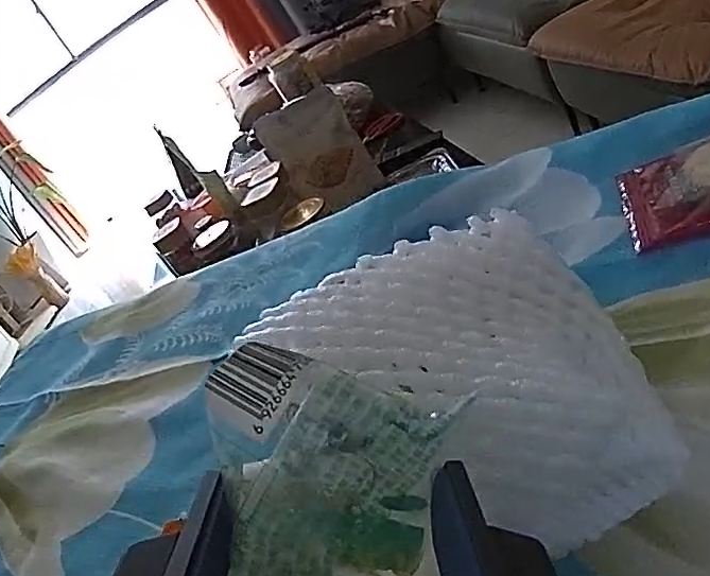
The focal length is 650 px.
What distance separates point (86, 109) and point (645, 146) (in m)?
3.94

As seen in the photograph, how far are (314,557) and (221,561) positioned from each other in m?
0.02

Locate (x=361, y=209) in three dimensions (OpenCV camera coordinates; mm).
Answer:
(3, -41, 343)

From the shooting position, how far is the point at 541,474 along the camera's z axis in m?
0.12

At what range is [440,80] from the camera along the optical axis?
2.30 meters

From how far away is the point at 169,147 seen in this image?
1.64 m

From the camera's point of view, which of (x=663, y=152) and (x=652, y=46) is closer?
(x=663, y=152)

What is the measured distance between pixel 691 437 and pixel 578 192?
13.5 centimetres

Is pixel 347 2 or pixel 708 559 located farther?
pixel 347 2

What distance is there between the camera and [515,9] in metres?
1.63

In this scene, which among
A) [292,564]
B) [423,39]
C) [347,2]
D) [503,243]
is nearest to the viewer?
[292,564]

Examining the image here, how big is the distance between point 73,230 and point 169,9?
142.6 cm

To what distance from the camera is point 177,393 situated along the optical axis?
304mm

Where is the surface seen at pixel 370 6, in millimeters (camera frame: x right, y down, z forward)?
(74, -1189, 2579)

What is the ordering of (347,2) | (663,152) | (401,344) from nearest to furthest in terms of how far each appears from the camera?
(401,344), (663,152), (347,2)

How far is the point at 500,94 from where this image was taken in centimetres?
222.2

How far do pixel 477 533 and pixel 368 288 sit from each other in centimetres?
8.0

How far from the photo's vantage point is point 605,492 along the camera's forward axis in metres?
0.13

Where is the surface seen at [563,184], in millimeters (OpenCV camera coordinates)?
(90, -46, 271)

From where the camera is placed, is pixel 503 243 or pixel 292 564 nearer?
pixel 292 564

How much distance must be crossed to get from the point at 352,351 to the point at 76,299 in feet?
10.72

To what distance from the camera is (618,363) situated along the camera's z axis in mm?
141

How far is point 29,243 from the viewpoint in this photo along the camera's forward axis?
304.2 centimetres
